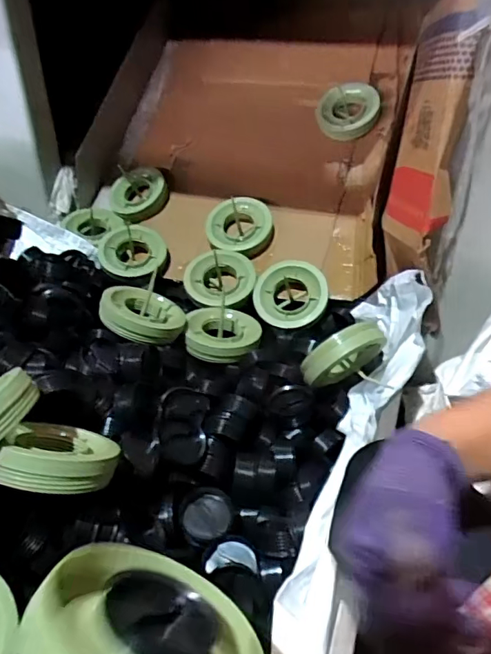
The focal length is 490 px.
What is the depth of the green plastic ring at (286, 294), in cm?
89.8
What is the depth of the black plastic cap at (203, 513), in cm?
62.7
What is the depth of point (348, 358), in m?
0.715
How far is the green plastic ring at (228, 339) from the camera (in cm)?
83.2
